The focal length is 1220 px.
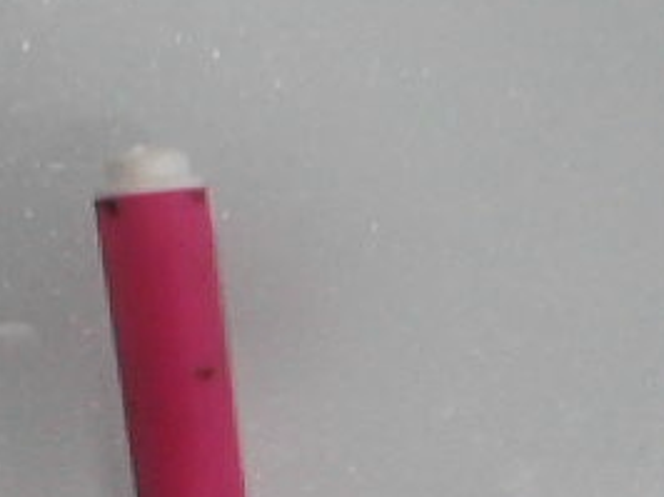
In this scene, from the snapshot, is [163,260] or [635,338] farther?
[635,338]

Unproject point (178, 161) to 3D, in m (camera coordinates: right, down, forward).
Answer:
(-0.021, -0.012, 0.169)

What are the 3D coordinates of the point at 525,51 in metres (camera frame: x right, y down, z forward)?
(0.028, -0.028, 0.180)

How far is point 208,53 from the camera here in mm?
175

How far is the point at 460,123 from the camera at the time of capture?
7.06 inches

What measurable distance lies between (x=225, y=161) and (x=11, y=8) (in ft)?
0.121

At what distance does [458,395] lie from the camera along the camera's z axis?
0.590 ft

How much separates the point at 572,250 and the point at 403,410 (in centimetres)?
3.4

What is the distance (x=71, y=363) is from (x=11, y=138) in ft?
0.108

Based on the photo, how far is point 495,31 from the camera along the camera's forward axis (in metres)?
0.180

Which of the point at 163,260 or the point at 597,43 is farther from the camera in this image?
the point at 597,43

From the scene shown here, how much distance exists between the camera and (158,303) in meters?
0.160

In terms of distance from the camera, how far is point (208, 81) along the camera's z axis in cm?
17.5

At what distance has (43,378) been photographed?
17.3 cm

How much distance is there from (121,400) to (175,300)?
0.91 inches

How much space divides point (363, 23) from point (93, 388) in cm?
6.5

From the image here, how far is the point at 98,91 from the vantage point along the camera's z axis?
17.4 centimetres

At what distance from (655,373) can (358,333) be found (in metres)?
0.044

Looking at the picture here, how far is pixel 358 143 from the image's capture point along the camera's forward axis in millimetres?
178

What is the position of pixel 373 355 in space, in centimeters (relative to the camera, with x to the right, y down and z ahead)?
(0.6, 1.6, 17.9)
